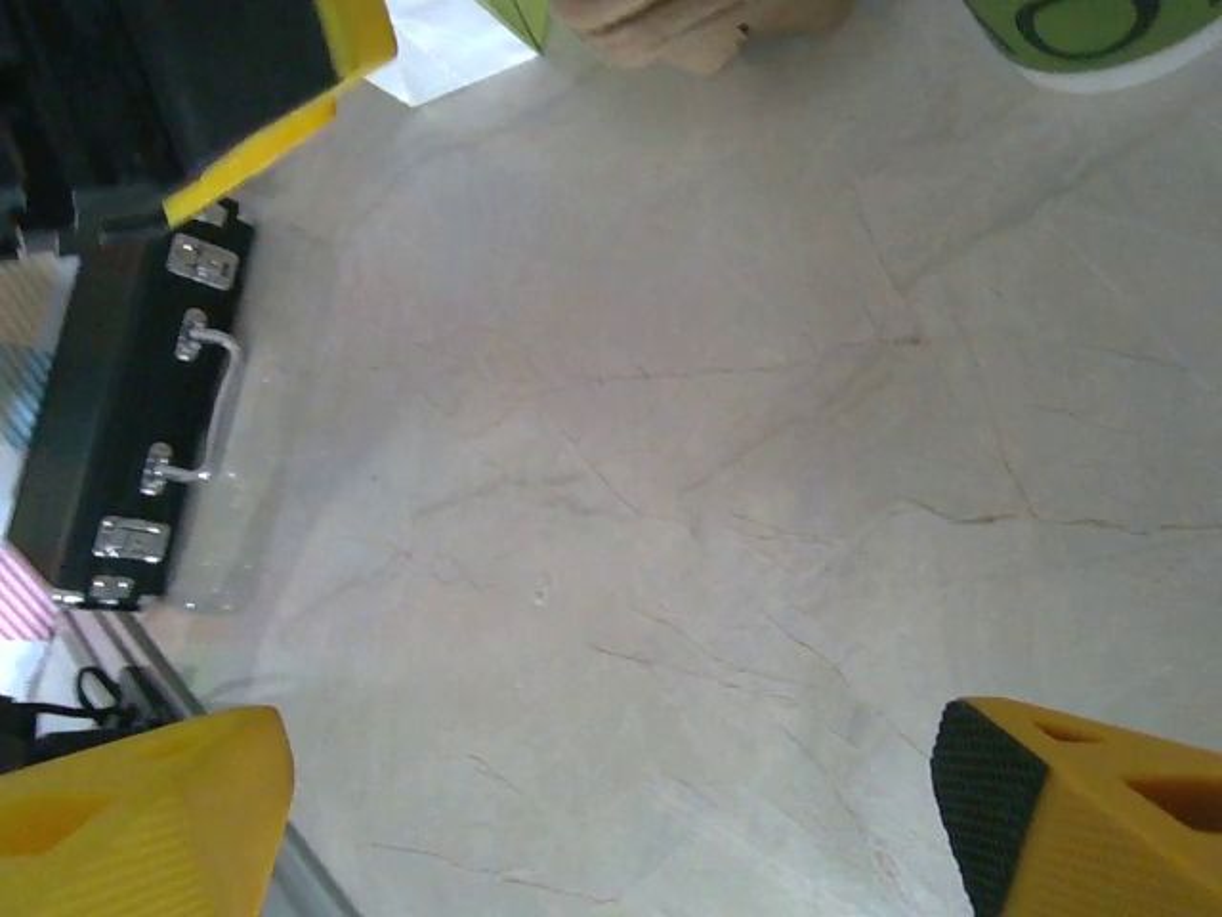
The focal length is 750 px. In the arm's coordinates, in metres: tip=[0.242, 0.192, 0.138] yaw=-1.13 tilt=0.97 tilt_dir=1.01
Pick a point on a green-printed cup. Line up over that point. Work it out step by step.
Green-printed cup: at (1075, 46)
Where the gripper would land: (933, 716)
Offset right in the image ≈ 0.062 m
Offset up in the image ≈ 0.148 m
Image right, in the arm's axes = (cos(yaw), sin(yaw)) = (cos(-1.13), sin(-1.13)) = (0.427, -0.904)
Image up, in the arm's axes = (-sin(yaw), cos(yaw)) = (0.904, 0.427)
Move = offset right · image right + offset up · image up = 0.062 · (0.427, -0.904) + 0.148 · (0.904, 0.427) = (0.160, 0.007) m
New position = tip + move = (0.242, 0.192) + (0.160, 0.007) = (0.402, 0.199) m
Length of the move = √(0.160² + 0.007²) = 0.160 m
Lined up already (within 0.02 m)? 0.160 ≥ 0.02, so no
